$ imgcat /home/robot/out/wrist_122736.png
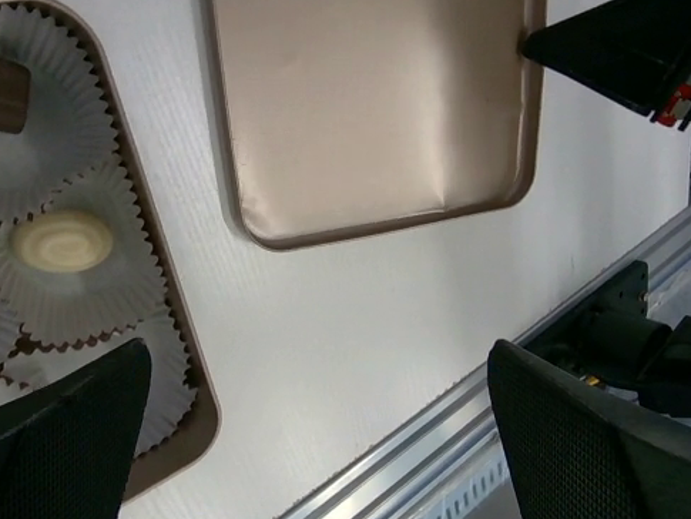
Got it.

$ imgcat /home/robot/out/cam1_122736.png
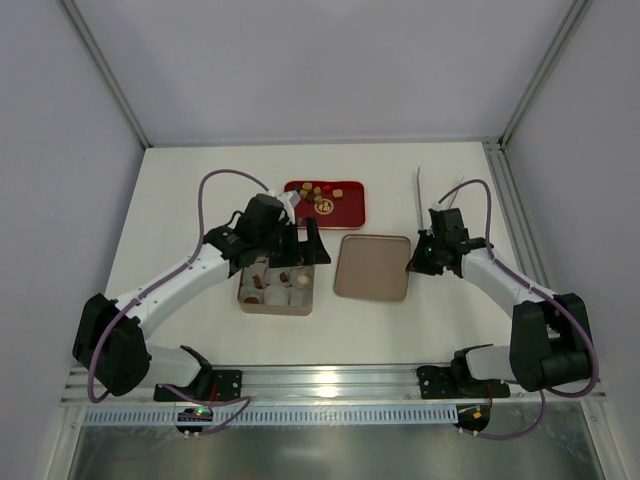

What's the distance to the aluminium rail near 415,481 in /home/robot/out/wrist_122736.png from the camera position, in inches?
16.5 in.
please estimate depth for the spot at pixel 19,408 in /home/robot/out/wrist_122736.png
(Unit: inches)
3.7 in.
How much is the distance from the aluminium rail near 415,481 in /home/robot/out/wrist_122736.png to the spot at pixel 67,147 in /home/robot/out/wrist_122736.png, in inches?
13.2 in.
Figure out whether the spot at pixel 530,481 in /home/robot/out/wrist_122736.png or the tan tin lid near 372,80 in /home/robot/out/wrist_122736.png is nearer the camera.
The spot at pixel 530,481 in /home/robot/out/wrist_122736.png.
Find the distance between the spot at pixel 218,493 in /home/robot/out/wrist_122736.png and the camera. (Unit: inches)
12.2 in.
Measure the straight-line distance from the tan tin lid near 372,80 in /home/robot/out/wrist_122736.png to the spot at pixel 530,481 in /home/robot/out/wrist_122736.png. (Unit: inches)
9.7 in.
